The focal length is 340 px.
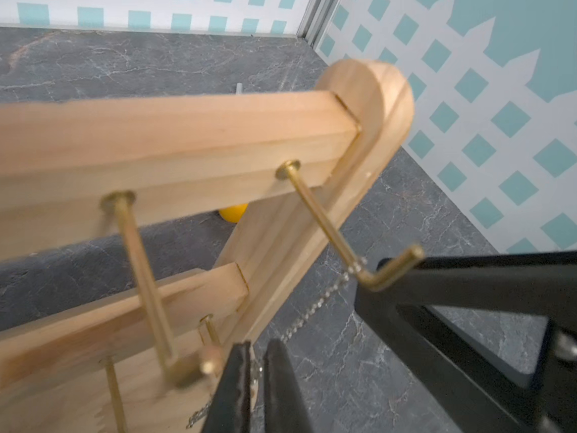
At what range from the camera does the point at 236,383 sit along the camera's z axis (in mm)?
83

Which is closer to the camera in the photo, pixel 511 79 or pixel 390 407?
pixel 390 407

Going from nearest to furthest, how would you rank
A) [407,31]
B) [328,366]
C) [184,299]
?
[184,299]
[328,366]
[407,31]

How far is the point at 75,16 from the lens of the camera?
367 millimetres

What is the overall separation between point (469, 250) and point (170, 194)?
40.0cm

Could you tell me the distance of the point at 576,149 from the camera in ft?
1.27

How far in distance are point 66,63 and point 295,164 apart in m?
0.34

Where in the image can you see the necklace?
[317,304]

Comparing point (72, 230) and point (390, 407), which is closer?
point (72, 230)

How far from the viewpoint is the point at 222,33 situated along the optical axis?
1.673 ft

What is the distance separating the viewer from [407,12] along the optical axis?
479 millimetres

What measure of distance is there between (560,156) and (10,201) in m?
0.49

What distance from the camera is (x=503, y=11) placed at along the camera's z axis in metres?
0.40

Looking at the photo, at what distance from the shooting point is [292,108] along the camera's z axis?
0.08m

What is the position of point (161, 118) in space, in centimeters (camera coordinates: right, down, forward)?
(-2.4, -1.8, 6.1)

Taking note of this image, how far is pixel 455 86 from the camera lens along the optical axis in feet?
1.51

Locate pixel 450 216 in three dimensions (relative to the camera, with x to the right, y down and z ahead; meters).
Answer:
(0.187, -0.003, 0.421)

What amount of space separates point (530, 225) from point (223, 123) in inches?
18.98
